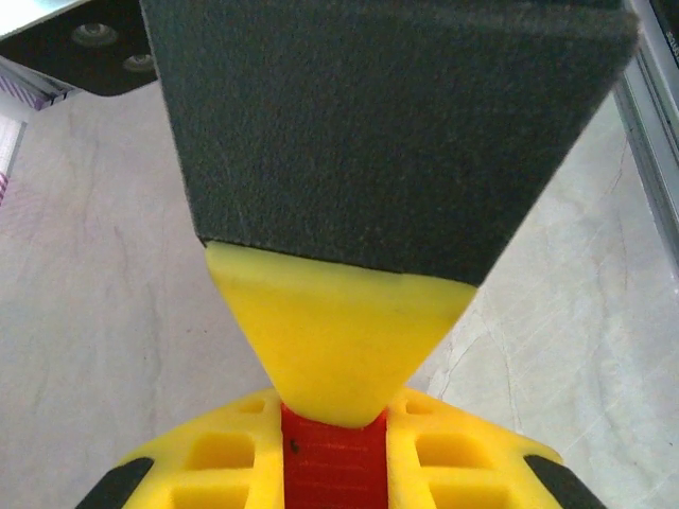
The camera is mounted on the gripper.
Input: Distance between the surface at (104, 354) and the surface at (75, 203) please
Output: Just about 21.0cm.
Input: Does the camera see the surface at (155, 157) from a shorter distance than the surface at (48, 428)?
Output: no
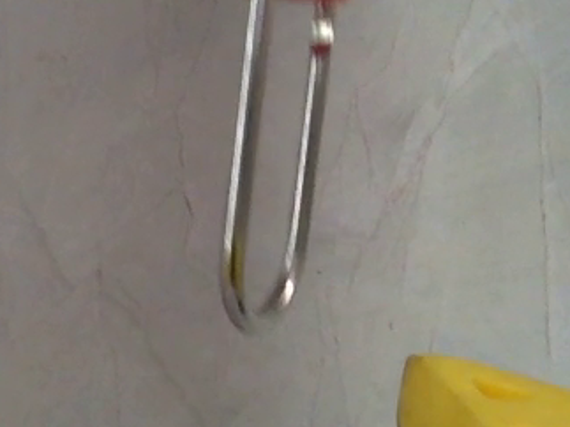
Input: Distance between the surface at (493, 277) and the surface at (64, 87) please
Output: Just about 22.6cm.
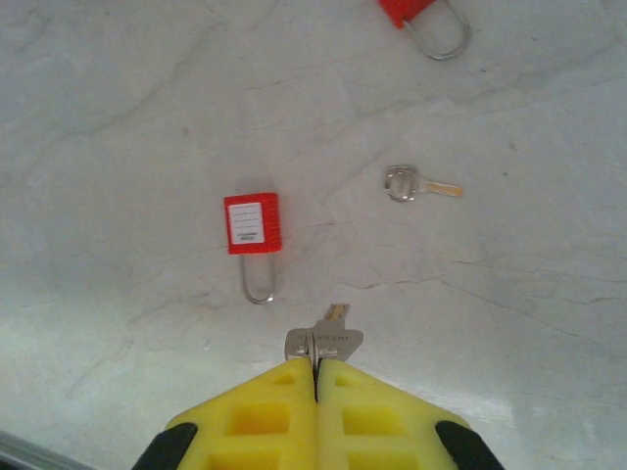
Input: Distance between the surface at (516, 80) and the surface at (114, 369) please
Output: Just about 42.6cm.
